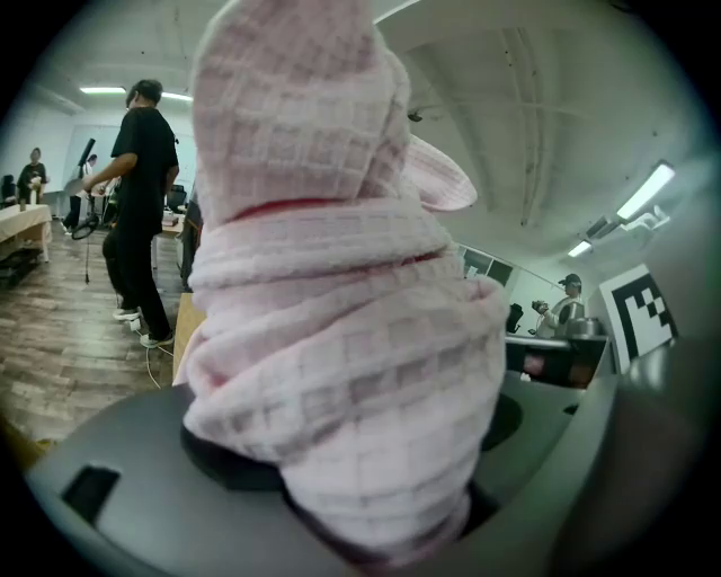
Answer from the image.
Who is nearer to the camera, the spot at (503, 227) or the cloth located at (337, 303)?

The cloth located at (337, 303) is closest.

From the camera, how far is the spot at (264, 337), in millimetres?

Around 66 millimetres.

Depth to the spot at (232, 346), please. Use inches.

Around 2.5 inches.

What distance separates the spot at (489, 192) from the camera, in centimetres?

It's about 354.3 centimetres away.

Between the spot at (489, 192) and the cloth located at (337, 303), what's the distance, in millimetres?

Approximately 5497 millimetres.

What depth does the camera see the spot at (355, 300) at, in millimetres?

Roughly 76 millimetres.

